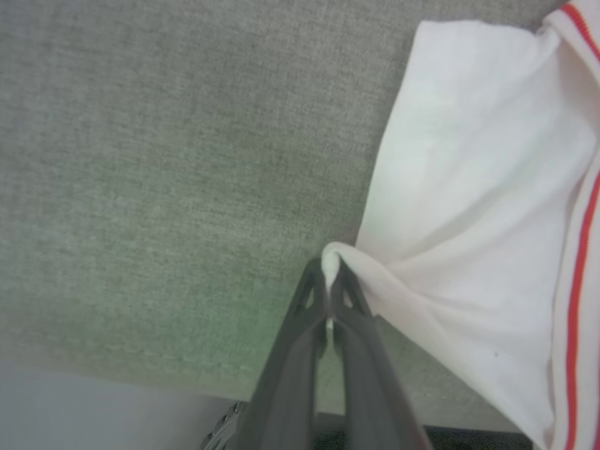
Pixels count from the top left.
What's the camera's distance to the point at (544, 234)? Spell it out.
nine centimetres
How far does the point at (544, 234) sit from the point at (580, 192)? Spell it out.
two centimetres
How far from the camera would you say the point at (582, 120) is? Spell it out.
nine centimetres
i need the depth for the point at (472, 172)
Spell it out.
nine centimetres
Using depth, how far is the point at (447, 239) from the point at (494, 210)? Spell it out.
two centimetres
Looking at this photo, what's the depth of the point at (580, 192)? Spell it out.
nine centimetres
